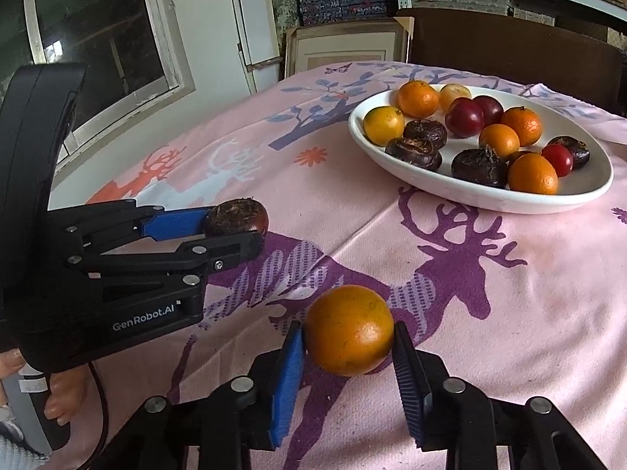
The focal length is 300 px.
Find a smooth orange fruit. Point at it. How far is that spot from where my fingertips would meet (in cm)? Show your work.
Where the fingertips would meet: pixel (352, 336), depth ≈ 12.9 cm
Smooth orange fruit: pixel (348, 330), depth ≈ 10.5 cm
Forward = object depth - fingertip depth = 10.5 - 12.9 = -2.4 cm
Right of the fingertips ≈ -0.1 cm
Down from the fingertips ≈ -0.9 cm
Distance = √(forward² + right² + down²) = √((-2.4)² + (-0.1)² + (-0.9)²) = 2.6 cm
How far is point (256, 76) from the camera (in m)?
1.233
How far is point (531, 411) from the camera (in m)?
0.061
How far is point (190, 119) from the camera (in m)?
1.076
